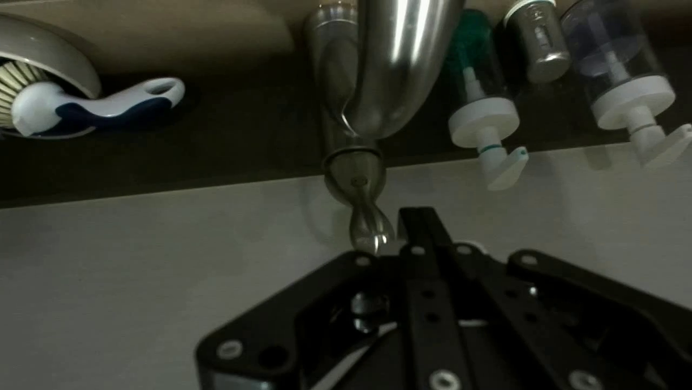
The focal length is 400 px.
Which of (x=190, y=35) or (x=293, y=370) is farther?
(x=190, y=35)

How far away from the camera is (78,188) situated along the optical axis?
1.337ft

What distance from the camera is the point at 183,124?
1.382 ft

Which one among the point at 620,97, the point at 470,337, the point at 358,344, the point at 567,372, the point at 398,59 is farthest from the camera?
the point at 620,97

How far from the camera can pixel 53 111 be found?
0.347 meters

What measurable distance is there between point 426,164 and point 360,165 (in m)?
0.153

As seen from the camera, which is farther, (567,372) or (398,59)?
(398,59)

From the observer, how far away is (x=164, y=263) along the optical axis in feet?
1.333

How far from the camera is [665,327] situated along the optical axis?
0.302ft

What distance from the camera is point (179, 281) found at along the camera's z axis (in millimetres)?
404

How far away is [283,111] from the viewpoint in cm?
42.7

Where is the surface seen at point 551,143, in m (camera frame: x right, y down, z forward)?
(0.216, -0.056, 0.422)

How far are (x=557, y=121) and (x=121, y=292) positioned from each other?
0.483 m

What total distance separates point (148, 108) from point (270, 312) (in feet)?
1.085

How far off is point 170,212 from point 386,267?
351 millimetres

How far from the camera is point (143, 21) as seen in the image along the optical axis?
1.103 feet

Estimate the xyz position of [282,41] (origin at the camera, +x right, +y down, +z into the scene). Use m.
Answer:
(-0.062, -0.145, 0.374)
